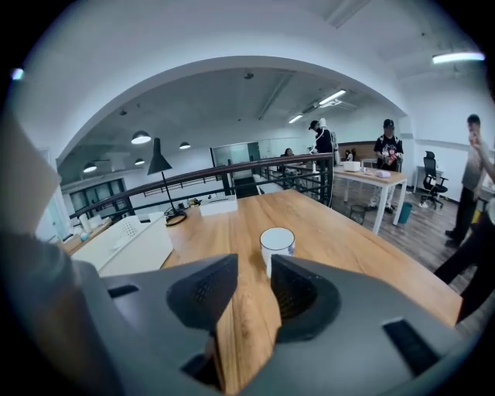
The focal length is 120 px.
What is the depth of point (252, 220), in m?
0.510
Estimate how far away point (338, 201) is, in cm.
210.6
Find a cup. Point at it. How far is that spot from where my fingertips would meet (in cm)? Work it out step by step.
Where the fingertips would meet: at (244, 251), depth ≈ 10.7 cm
Cup: at (278, 243), depth ≈ 22.4 cm
Ahead = object depth − fingertip depth = 22.4 − 10.7 = 11.7 cm
Right of the fingertips ≈ 5.9 cm
Down from the fingertips ≈ 4.1 cm
Distance = √(ahead² + right² + down²) = √(11.7² + 5.9² + 4.1²) = 13.7 cm
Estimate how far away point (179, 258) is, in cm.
32.4
